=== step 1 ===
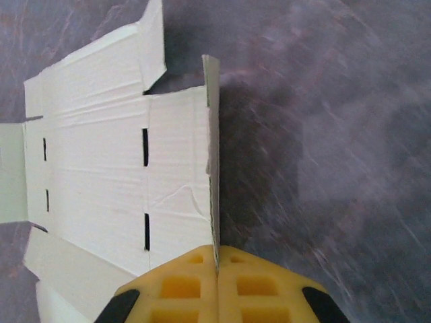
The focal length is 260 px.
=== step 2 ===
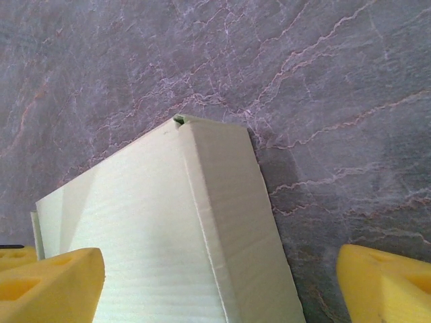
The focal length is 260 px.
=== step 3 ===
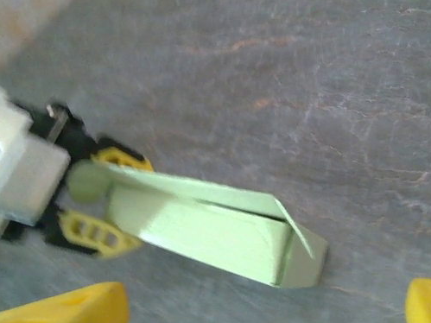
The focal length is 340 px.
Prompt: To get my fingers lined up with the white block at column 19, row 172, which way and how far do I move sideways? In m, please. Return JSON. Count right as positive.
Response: {"right_m": -0.127}

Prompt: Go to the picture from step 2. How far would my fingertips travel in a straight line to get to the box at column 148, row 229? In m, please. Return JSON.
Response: {"value_m": 0.029}

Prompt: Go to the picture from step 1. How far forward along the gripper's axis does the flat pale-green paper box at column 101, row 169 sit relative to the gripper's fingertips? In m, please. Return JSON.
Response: {"value_m": 0.079}

